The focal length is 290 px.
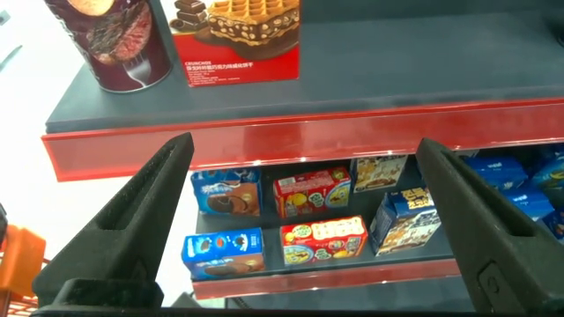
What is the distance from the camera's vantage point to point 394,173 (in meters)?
0.50

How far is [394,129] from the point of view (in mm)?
212

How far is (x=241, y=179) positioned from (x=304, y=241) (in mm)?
139

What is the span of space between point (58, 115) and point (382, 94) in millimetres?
228

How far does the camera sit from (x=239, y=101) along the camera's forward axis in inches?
8.05

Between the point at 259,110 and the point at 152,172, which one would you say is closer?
the point at 152,172

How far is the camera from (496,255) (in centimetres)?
7.9

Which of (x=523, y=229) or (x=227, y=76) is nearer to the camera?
(x=523, y=229)

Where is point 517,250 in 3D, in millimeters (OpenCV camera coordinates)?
(61, 23, 74)

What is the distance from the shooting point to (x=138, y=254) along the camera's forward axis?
0.08 meters

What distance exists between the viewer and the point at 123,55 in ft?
0.65

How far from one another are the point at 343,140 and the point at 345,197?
0.944 ft

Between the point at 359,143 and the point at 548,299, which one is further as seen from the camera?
the point at 359,143

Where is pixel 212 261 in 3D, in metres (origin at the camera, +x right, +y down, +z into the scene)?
(-0.095, 0.138, 0.397)

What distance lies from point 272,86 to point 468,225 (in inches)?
6.30

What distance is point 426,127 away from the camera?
0.21 m

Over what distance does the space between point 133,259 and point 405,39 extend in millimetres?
275

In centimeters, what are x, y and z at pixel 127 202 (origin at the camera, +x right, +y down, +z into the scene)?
(-4.7, 1.2, 8.7)

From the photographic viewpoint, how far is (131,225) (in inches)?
3.13

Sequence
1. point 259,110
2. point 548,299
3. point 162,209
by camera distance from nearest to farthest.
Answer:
point 548,299 < point 162,209 < point 259,110

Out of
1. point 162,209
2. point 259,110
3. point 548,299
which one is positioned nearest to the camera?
point 548,299

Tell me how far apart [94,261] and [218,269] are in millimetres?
367

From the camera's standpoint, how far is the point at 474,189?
0.317ft
